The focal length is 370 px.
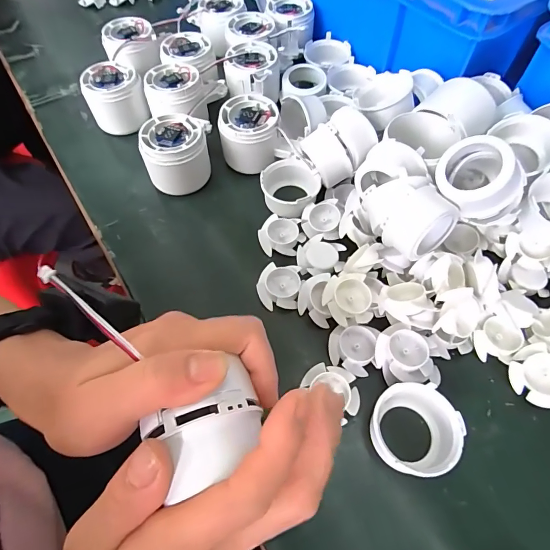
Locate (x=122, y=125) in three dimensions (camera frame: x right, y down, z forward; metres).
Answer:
(-0.161, -0.157, 0.391)

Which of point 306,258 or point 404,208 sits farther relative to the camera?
point 306,258

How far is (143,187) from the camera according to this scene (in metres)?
0.365

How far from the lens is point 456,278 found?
0.909ft

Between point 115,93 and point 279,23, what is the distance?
7.96 inches

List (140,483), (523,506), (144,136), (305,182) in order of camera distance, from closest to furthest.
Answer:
1. (140,483)
2. (523,506)
3. (144,136)
4. (305,182)

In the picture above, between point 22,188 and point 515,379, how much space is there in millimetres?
690

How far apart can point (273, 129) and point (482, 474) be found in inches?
12.22

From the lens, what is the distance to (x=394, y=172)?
0.271m

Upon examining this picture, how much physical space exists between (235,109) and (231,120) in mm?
13

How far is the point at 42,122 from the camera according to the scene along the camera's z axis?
41.9 cm

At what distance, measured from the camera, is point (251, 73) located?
378 mm

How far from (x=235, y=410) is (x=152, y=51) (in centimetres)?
41.1

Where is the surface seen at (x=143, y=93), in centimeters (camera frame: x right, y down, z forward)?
(-13.1, -18.1, 37.0)

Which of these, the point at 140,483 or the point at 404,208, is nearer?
the point at 140,483

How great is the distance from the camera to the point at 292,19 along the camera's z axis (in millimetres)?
427

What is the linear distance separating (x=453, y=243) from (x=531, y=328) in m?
0.089

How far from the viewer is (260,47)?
0.397 m

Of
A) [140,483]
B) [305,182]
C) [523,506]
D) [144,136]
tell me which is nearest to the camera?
[140,483]

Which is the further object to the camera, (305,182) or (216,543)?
(305,182)

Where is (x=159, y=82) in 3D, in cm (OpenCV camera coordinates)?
(-11.6, -19.2, 37.2)

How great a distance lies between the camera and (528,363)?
0.259 m

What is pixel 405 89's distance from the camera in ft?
1.059
